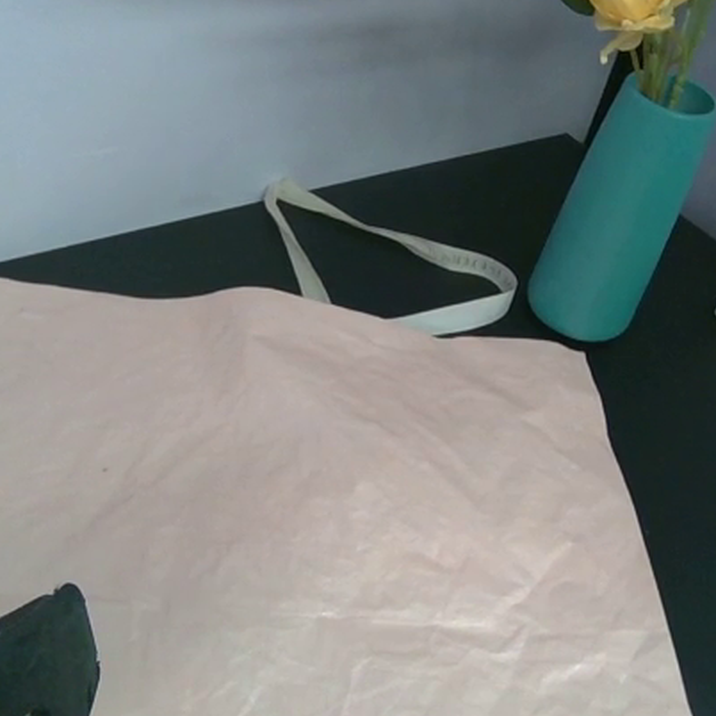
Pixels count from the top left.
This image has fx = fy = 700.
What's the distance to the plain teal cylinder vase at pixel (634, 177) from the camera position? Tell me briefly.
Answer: 51.4cm, roughly.
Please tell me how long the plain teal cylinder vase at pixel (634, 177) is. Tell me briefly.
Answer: It measures roughly 20.0cm.
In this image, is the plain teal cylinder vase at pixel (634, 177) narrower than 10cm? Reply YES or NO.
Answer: YES
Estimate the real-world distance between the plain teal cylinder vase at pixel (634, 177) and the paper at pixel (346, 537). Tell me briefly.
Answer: I get 33.3cm.
